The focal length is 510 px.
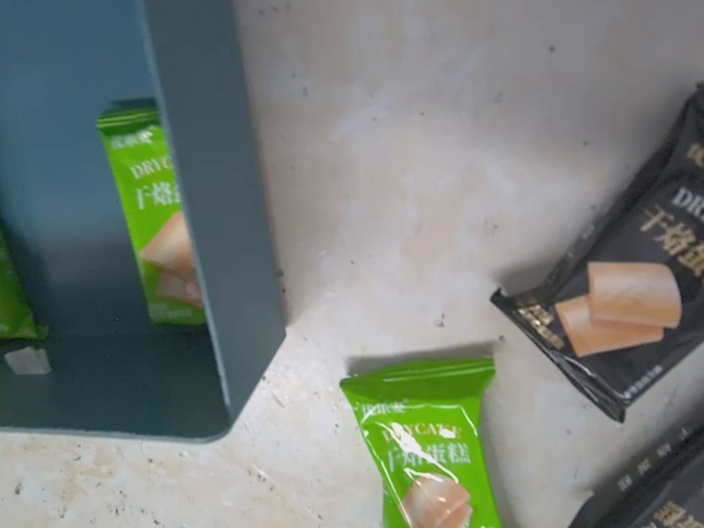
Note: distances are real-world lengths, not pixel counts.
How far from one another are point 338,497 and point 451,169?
133 mm

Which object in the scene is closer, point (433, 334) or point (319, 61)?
point (319, 61)

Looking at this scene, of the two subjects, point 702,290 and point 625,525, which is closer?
point 702,290

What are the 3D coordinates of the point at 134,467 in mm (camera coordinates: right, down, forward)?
(-103, 89, 234)

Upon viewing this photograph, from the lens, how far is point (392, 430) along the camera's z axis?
0.18 m

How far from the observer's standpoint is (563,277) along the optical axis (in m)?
0.16

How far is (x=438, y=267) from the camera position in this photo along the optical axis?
0.18 metres

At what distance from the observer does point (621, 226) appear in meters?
0.15

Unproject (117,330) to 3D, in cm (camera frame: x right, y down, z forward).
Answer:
(-9.9, 2.6, 20.6)

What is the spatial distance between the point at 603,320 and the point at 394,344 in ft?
0.22

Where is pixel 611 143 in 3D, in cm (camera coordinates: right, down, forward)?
(7.6, -3.4, 15.8)

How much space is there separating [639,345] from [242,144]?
13.3 cm

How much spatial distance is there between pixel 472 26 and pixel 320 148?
2.30 inches

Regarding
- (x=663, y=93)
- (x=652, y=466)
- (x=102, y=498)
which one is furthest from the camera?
(x=102, y=498)

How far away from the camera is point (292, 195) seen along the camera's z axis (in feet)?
0.59

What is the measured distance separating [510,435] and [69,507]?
0.22 m

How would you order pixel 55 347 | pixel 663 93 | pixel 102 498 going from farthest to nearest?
pixel 102 498 → pixel 55 347 → pixel 663 93

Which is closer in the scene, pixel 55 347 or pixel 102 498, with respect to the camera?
pixel 55 347

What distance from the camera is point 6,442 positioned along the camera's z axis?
25.1 centimetres

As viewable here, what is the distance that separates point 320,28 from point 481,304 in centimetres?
10.1

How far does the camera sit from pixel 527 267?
173mm

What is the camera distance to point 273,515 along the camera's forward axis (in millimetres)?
224

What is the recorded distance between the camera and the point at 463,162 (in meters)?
0.17
